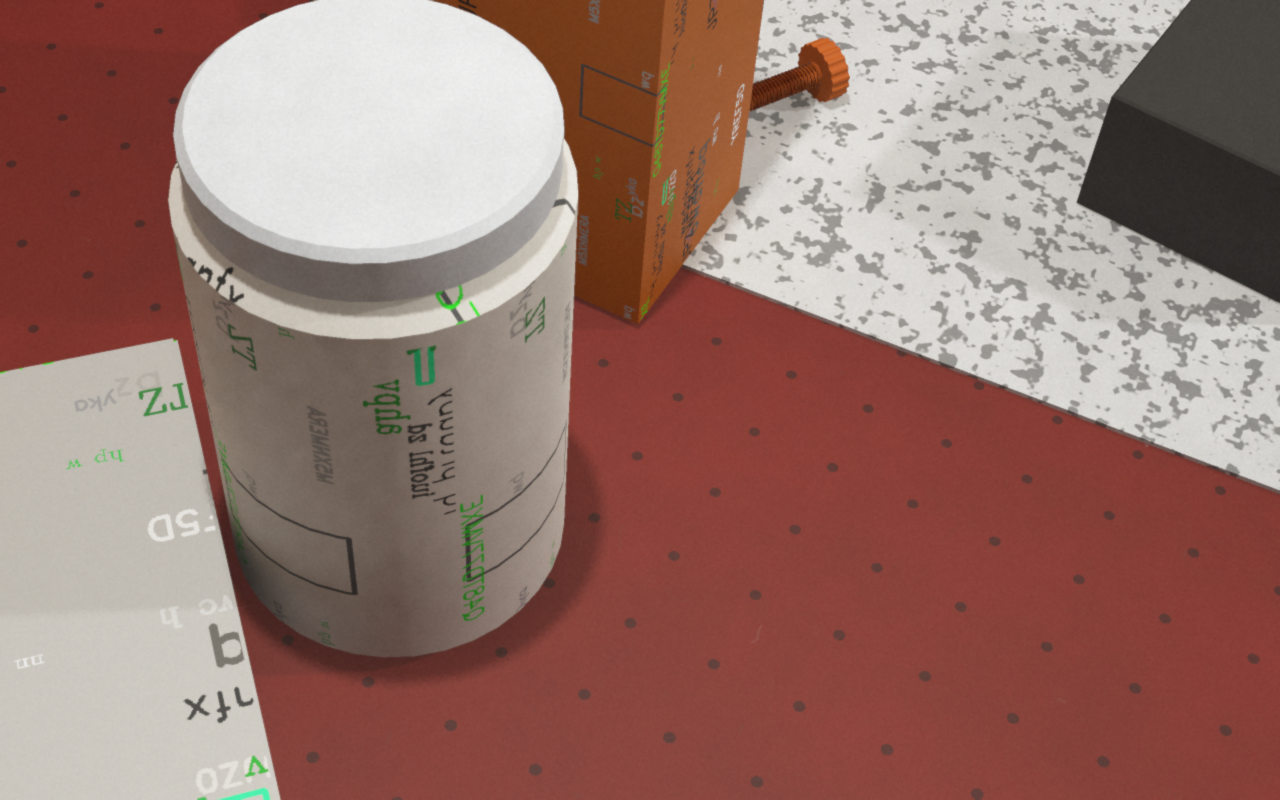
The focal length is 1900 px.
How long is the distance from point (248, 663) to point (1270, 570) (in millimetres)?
265

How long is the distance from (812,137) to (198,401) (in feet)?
0.68

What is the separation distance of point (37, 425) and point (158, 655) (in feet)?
0.25

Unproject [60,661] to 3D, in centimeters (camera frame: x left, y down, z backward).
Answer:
(13.1, 5.9, -42.8)

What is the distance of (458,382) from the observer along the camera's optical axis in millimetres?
388

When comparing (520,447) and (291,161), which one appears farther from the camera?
(520,447)

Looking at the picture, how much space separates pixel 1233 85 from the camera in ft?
1.81

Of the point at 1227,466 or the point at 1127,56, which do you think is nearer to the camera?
the point at 1227,466

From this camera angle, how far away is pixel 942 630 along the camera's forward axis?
0.48 metres

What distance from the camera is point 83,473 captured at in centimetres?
46.1

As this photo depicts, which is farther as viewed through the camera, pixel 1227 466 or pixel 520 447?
pixel 1227 466

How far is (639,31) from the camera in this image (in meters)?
0.46

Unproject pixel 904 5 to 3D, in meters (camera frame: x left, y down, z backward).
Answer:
(-0.088, -0.132, -0.635)

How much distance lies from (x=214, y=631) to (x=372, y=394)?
86mm

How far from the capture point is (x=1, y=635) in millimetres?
431

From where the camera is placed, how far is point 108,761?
0.41m

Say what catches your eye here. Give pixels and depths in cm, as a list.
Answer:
- bolt [809,75]: 59.2 cm

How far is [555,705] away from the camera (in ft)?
1.52
